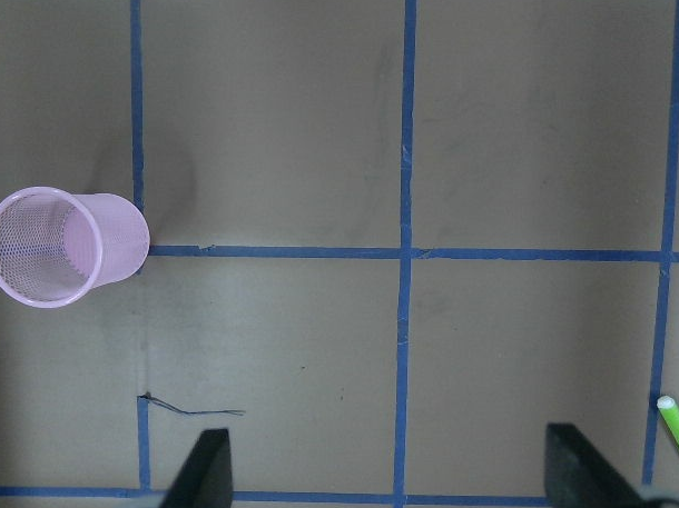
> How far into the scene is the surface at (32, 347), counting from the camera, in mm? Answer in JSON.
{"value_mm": 496}
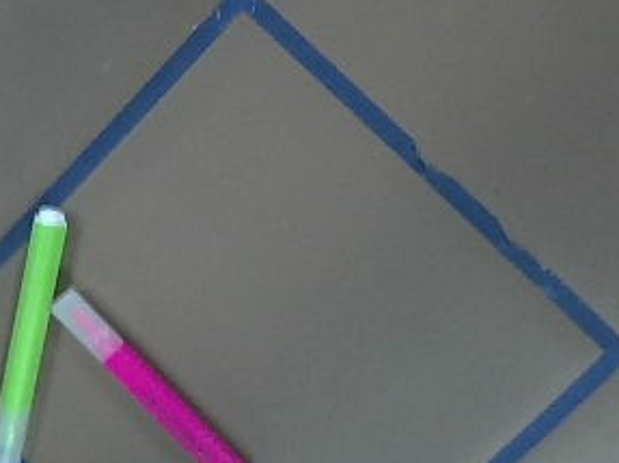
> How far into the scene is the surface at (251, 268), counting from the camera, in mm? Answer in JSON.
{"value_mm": 470}
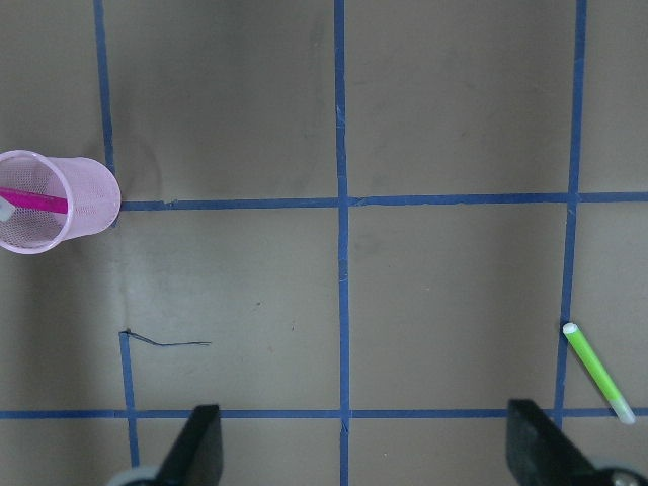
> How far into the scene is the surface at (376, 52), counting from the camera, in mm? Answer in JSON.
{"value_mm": 474}
